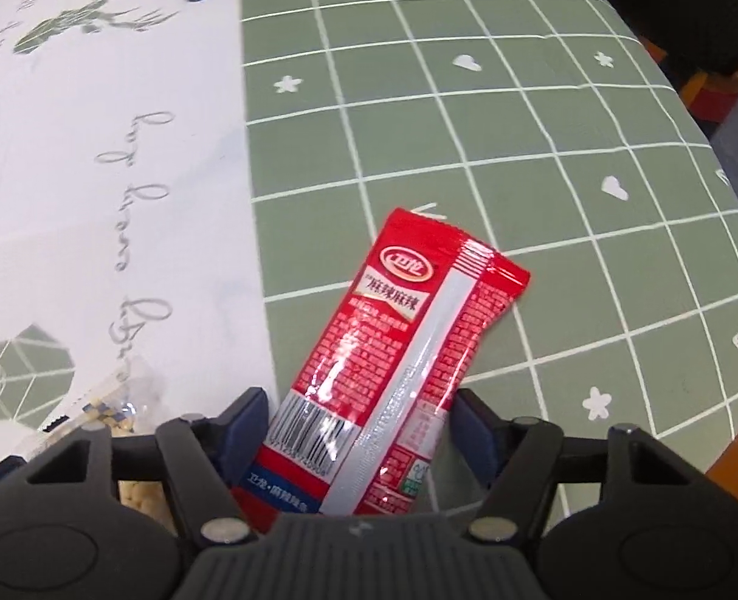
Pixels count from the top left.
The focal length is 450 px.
how far away is the spot at (109, 142) from the spot at (687, 89)
Answer in cm.
=> Best guess: 77.8 cm.
Let me check the distance from the spot at (217, 245) to the spot at (419, 224). Answer in cm.
=> Looks like 8.5 cm.
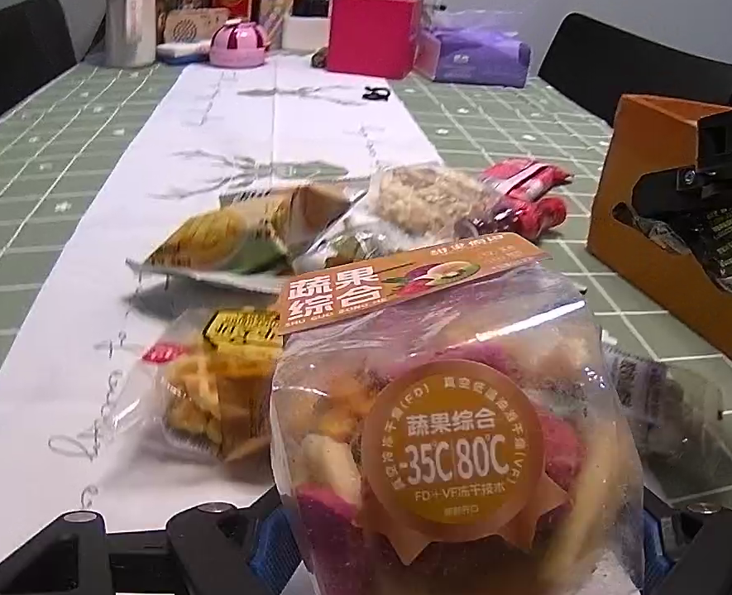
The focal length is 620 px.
how far away is the spot at (360, 553) from the spot at (586, 355)
Answer in cm.
=> Best guess: 5.6 cm.
Let me check the distance from the spot at (72, 315) to the spot at (450, 445). Answer in cm.
=> Looks like 28.1 cm.
